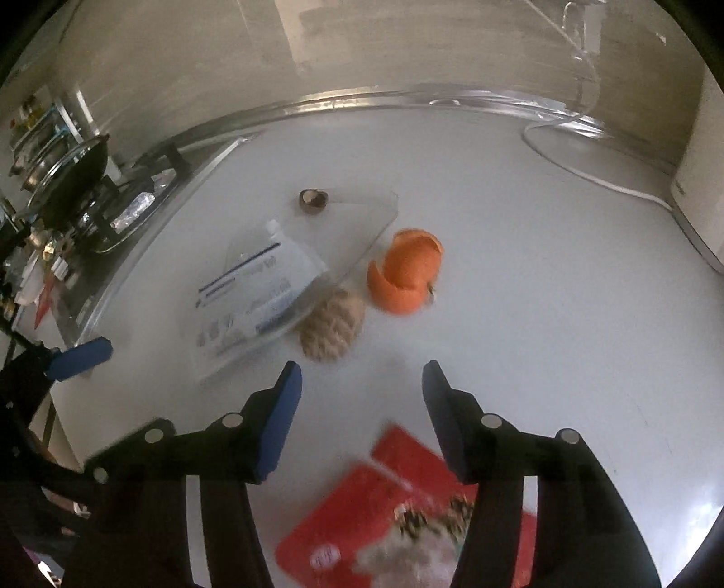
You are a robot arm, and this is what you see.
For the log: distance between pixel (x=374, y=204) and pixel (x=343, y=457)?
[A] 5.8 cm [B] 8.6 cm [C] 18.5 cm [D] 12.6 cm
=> [C] 18.5 cm
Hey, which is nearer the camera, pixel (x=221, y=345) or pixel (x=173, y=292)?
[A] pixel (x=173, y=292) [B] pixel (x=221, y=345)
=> [B] pixel (x=221, y=345)
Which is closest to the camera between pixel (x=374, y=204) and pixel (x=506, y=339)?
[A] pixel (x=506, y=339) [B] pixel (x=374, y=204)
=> [A] pixel (x=506, y=339)
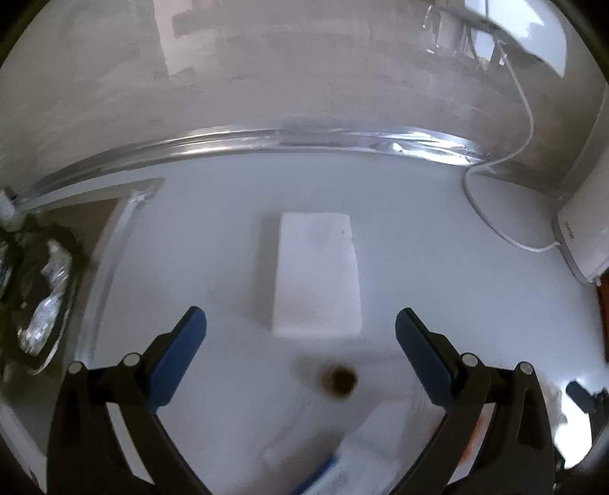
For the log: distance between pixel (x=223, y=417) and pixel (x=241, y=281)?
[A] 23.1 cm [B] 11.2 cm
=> [B] 11.2 cm
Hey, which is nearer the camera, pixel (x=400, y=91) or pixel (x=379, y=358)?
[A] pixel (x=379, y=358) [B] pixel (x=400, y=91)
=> [A] pixel (x=379, y=358)
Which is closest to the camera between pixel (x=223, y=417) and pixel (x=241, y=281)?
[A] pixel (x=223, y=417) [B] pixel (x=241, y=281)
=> [A] pixel (x=223, y=417)
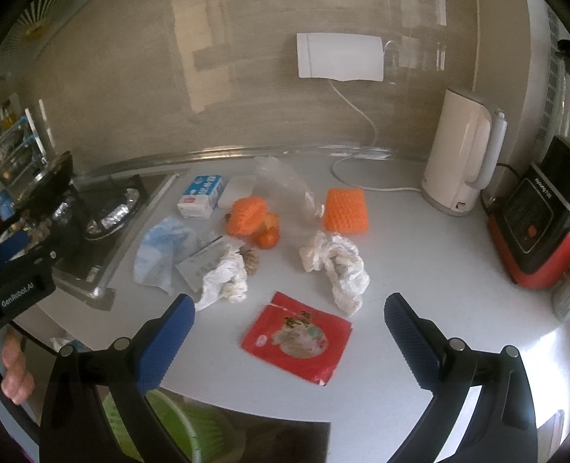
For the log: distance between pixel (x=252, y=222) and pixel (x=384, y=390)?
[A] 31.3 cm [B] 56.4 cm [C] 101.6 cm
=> [A] 31.3 cm
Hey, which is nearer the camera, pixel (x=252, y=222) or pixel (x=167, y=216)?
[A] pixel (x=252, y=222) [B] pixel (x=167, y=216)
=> [A] pixel (x=252, y=222)
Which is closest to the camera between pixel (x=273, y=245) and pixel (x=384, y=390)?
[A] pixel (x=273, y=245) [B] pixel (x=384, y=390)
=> [B] pixel (x=384, y=390)
